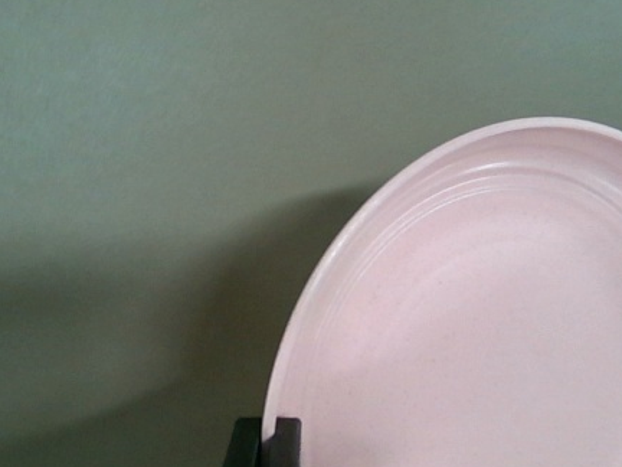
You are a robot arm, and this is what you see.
How far away does the surface at (236, 460) sit from the point where this was shot?
(A) 25.9 centimeters
(B) 13.4 centimeters
B
How far apart are the surface at (236, 460) and the surface at (416, 9) in real space, point to point?
(A) 5.5 centimeters
(B) 23.1 centimeters
(C) 11.3 centimeters
B
please estimate depth for the surface at (131, 95)
(A) 12.2 centimeters
(B) 39.7 centimeters
(C) 22.0 centimeters
C
Distance of the surface at (113, 172) from the lens?
(A) 92.1 centimeters
(B) 35.3 centimeters
(C) 57.0 centimeters
(D) 21.9 centimeters
D
How far away does the surface at (424, 176) sit from the point where this was shot?
(A) 16.5 centimeters
(B) 27.5 centimeters
A
